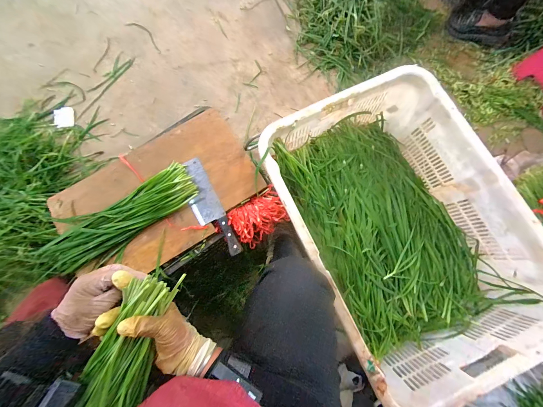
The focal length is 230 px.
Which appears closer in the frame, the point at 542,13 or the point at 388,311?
the point at 388,311

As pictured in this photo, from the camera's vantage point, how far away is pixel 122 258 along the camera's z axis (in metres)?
0.556

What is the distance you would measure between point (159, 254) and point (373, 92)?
67.1 cm

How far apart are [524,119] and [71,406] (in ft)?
4.848

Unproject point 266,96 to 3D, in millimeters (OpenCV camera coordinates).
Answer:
(-22, -445, 966)

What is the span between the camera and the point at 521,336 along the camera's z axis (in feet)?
1.591

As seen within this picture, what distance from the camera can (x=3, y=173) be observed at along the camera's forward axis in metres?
0.746

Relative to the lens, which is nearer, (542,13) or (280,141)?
(280,141)

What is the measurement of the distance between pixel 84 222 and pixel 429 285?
880mm

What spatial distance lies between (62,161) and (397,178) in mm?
1177

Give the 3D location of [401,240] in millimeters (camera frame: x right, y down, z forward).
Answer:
(349, 99, 625)

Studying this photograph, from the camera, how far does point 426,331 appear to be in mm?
612

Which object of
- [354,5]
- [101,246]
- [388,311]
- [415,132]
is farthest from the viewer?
[354,5]

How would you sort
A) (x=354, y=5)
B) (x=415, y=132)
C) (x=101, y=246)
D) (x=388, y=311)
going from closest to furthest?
(x=101, y=246)
(x=388, y=311)
(x=415, y=132)
(x=354, y=5)

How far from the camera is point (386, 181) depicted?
679 mm

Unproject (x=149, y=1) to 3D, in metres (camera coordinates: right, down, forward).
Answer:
(-0.591, -0.984, 1.127)

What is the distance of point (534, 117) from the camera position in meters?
0.885

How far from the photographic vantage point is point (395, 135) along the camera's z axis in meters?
0.738

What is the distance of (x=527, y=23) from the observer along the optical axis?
910 millimetres

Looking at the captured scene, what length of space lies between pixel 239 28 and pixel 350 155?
2.727ft

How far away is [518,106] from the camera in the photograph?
2.953 ft

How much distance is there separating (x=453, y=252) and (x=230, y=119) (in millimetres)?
873
